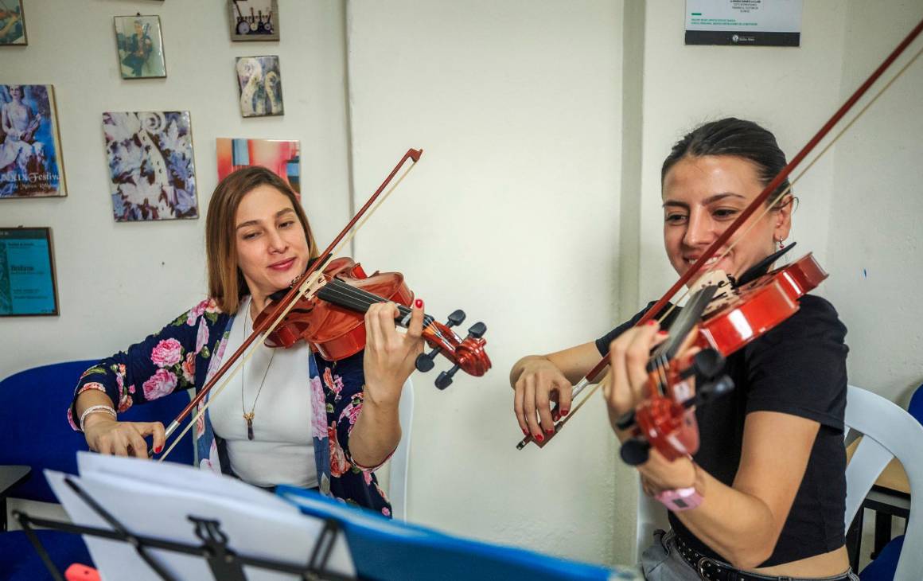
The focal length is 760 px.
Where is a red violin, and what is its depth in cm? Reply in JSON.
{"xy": [348, 326], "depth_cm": 130.8}
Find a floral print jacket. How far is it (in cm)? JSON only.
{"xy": [200, 363], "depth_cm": 145.9}
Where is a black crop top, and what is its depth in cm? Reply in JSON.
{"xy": [792, 391], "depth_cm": 92.4}
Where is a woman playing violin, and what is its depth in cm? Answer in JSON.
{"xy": [273, 384], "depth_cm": 139.0}
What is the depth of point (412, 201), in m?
1.630
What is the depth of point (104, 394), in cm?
137.6
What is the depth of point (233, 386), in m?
1.410
